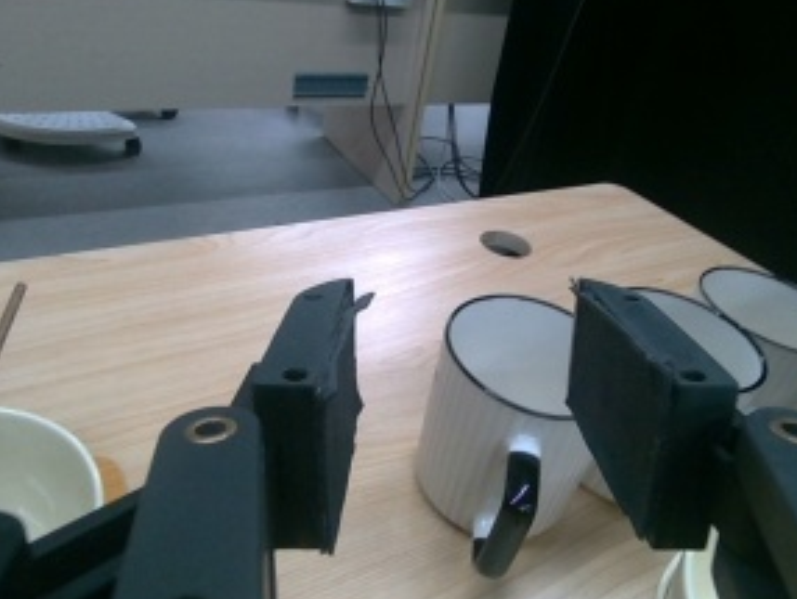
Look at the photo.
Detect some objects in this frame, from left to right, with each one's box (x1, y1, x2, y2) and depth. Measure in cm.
- white mug: [415, 295, 594, 577], 26.2 cm
- white mug: [582, 287, 766, 499], 32.4 cm

